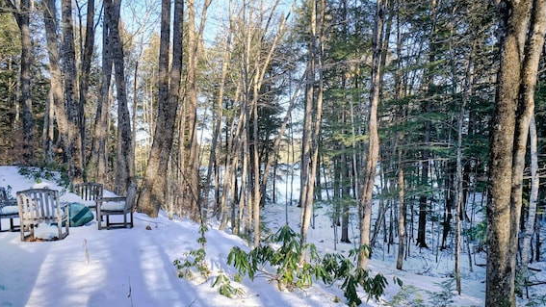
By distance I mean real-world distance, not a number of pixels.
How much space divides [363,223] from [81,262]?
5.29 meters

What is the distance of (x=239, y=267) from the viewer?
379 cm

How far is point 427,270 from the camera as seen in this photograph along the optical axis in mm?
12115

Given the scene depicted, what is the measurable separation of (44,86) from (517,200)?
2578 cm

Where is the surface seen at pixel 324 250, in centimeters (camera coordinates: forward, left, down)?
(1434, -235, 449)

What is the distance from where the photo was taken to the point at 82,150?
1217 centimetres

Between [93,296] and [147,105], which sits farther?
[147,105]

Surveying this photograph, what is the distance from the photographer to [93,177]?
1210 cm

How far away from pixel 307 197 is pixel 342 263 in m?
3.48

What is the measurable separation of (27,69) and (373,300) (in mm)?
15952

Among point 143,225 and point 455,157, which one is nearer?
point 143,225

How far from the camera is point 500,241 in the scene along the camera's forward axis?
4.57 m

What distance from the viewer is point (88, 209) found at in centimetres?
618

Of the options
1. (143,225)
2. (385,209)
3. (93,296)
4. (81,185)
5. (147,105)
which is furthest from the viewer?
(147,105)

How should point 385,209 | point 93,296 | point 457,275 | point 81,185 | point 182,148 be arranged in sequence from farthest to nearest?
point 182,148 > point 385,209 > point 457,275 > point 81,185 > point 93,296

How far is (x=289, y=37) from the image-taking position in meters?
12.4

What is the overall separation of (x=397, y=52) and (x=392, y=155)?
3780 millimetres

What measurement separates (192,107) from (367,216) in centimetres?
829

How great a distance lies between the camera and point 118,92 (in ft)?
29.8

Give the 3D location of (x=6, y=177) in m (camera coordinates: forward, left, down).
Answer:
(10.61, 9.29, 0.83)

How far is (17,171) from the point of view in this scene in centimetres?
1160

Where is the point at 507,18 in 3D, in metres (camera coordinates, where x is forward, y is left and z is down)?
(4.65, -3.53, -2.03)

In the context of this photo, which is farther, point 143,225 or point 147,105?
point 147,105
